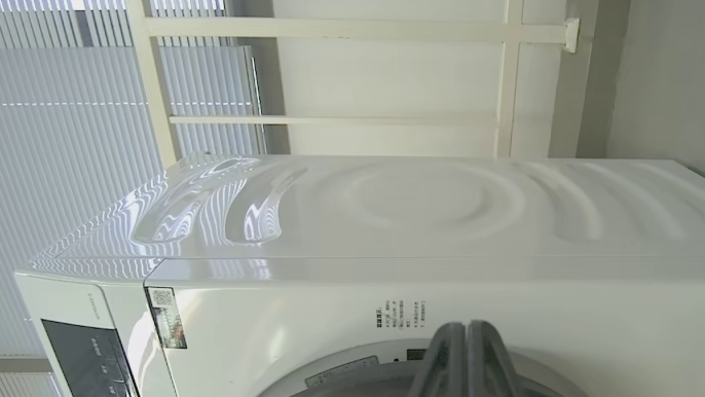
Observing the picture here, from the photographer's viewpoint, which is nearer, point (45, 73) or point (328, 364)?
point (328, 364)

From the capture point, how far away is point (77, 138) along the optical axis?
1433mm

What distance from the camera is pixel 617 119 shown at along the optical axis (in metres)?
1.040

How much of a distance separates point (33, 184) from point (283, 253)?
4.170 ft

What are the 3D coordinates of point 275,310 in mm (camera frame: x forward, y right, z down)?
(449, -65, 96)

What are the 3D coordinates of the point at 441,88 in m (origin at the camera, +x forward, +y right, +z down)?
(1.181, 0.204, -0.253)

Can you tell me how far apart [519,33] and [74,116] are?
1098mm

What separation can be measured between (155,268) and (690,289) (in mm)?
464

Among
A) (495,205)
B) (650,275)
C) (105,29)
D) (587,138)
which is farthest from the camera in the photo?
(105,29)

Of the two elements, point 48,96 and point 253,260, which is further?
point 48,96

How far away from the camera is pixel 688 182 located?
57.8 cm

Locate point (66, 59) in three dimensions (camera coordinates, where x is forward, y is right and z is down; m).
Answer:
(1.373, -0.670, -0.326)

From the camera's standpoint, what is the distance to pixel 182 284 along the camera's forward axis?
44.5cm

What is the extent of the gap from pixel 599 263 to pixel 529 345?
98 millimetres

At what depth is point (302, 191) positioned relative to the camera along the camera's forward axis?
58.6 centimetres

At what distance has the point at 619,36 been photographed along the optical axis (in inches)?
39.76

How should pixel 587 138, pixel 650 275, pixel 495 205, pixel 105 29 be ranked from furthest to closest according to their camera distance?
pixel 105 29 > pixel 587 138 > pixel 495 205 > pixel 650 275

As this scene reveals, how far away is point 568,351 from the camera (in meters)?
0.440

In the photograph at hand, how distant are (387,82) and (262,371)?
0.845 m

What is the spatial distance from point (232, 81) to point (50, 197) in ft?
2.118

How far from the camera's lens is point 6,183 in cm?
150.1

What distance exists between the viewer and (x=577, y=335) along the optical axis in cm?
43.2

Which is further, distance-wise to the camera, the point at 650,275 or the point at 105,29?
the point at 105,29
